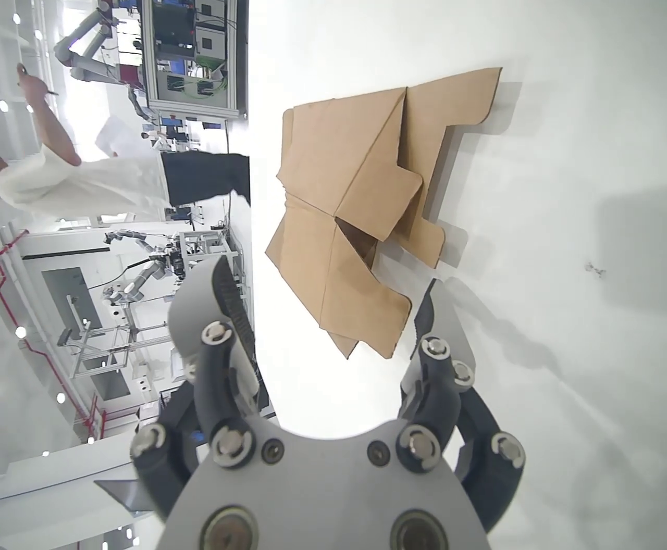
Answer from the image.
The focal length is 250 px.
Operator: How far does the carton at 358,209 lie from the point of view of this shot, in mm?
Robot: 132
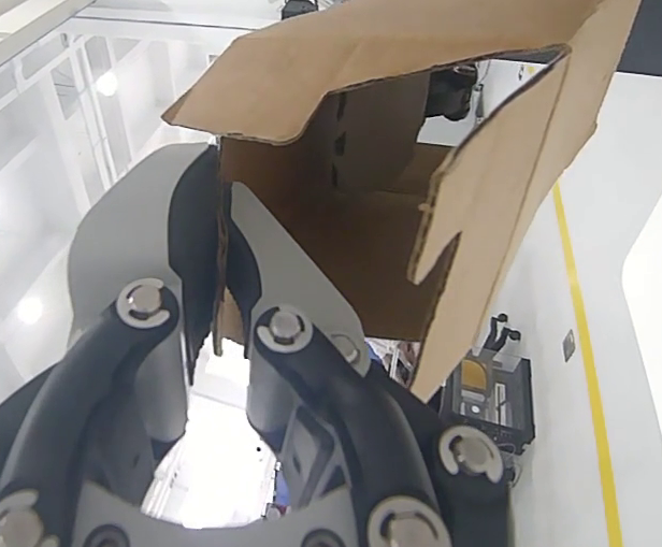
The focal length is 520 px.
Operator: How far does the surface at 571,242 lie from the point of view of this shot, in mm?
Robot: 2853
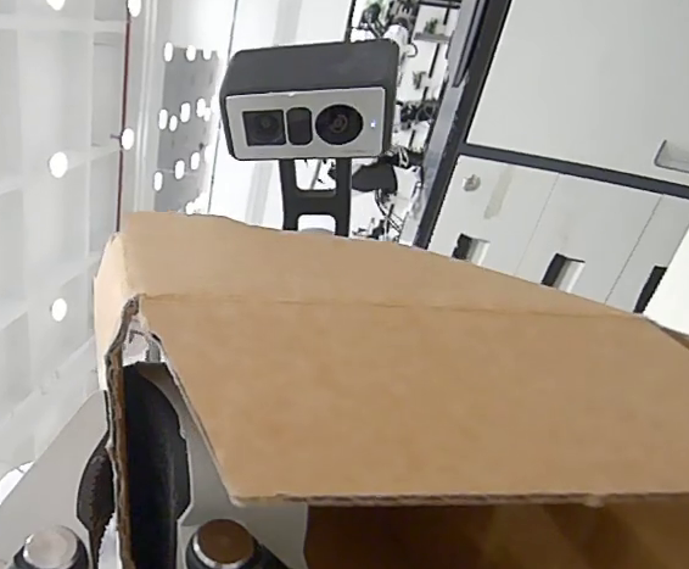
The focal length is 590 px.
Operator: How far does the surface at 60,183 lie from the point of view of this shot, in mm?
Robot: 5557
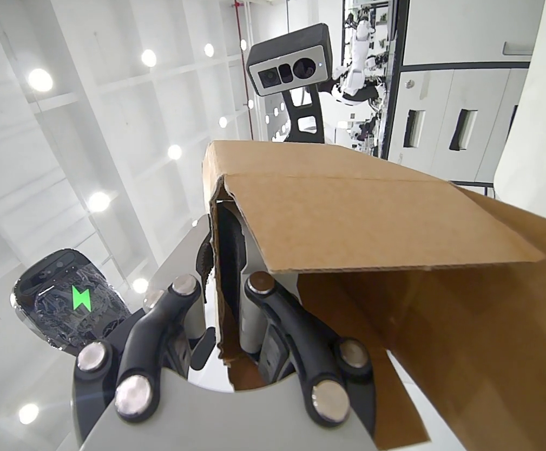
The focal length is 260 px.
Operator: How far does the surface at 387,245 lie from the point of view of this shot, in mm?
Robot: 87
